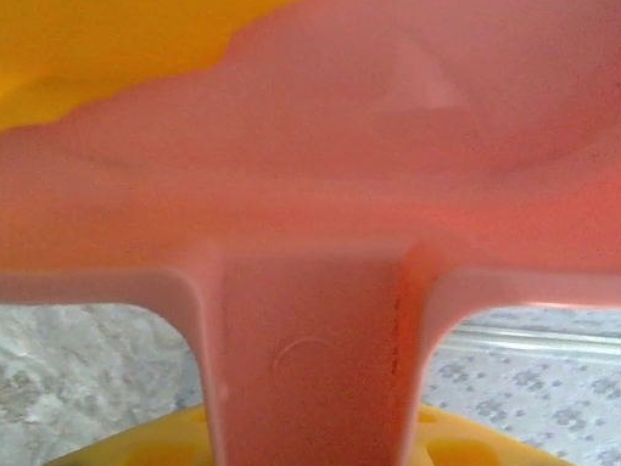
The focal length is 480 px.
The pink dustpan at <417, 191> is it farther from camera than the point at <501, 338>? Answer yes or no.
no

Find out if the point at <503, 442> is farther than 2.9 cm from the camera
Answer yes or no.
yes

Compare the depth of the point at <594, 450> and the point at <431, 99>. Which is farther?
Checking the point at <594, 450> against the point at <431, 99>, the farther from the camera turns out to be the point at <594, 450>.

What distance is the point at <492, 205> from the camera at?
From the lens, the point at <492, 205> is about 7.3 cm away.

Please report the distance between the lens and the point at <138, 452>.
The distance from the camera to the point at <138, 452> is 7.0 cm.

